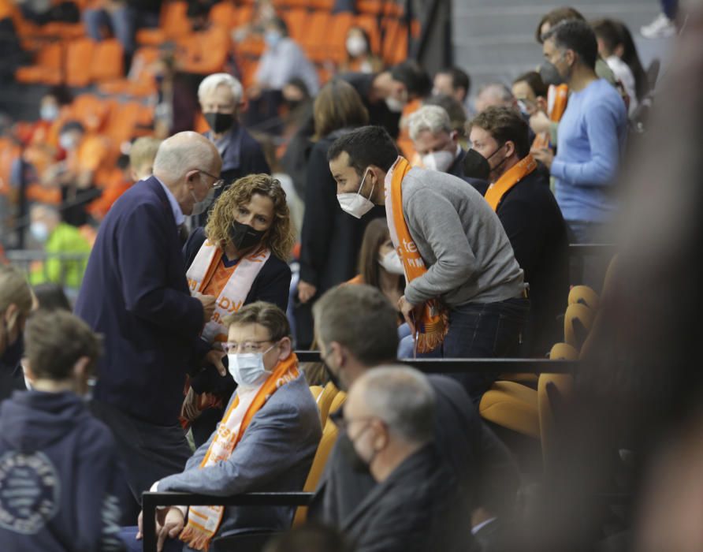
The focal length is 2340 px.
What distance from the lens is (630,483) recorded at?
167 inches

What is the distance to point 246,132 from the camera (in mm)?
12875

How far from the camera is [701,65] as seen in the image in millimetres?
3047

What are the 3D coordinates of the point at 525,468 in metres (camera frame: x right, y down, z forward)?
(0.65, 0.73, 8.84)

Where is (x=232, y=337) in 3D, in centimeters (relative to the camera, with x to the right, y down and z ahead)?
(-44, 23, 871)

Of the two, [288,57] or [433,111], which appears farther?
[288,57]

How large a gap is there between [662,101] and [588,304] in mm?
6812

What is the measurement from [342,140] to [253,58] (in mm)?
26542

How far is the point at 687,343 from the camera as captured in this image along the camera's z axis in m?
3.05

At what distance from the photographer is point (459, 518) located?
6199 millimetres

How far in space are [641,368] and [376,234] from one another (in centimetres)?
877

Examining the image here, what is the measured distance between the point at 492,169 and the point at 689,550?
752cm

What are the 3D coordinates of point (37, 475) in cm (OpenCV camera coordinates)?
(-86, 55, 643)

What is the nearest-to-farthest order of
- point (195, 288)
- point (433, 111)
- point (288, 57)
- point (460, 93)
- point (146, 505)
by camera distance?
point (146, 505), point (195, 288), point (433, 111), point (460, 93), point (288, 57)

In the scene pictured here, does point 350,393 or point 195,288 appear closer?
point 350,393

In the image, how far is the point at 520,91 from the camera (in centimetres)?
1404

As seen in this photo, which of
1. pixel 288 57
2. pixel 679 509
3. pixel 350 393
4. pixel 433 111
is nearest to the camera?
pixel 679 509

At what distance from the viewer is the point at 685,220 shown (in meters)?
2.98

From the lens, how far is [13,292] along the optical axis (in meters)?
8.81

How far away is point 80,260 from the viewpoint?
22891 millimetres

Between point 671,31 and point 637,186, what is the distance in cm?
1473

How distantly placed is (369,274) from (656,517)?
896 cm

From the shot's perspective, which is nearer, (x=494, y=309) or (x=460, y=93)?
(x=494, y=309)
